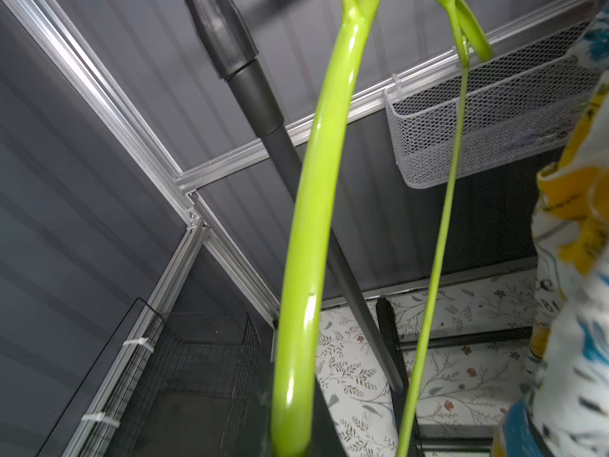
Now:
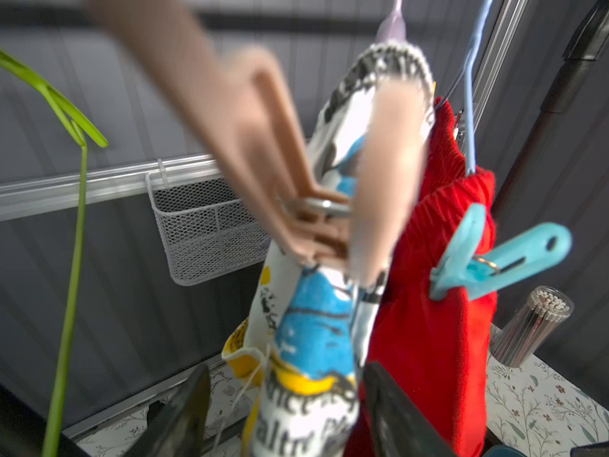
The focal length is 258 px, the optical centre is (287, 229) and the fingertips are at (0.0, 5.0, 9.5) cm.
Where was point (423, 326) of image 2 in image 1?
out of view
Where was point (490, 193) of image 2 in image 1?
out of view
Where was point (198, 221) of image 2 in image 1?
[437, 121]
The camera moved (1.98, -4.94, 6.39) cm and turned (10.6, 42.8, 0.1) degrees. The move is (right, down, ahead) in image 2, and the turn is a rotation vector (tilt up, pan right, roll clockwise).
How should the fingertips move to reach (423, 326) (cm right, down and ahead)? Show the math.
Match in image 1: out of view, so can't triangulate
Depth by eye ≈ 14.8 cm
Right of the camera ≈ 7.8 cm
Down from the camera ≈ 5.2 cm
From the fingertips = (right, down, depth) - fingertips = (7.8, 5.2, 14.8) - (0.0, 5.0, 9.5) = (7.8, 0.2, 5.3) cm
Between the fingers? no
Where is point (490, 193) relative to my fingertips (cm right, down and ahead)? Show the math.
Match in image 1: out of view, so can't triangulate
Depth by eye ≈ 16.5 cm
Right of the camera ≈ 13.0 cm
Down from the camera ≈ -2.1 cm
From the fingertips = (right, down, depth) - fingertips = (13.0, -2.1, 16.5) - (0.0, 5.0, 9.5) = (13.0, -7.1, 7.0) cm
Between the fingers? no
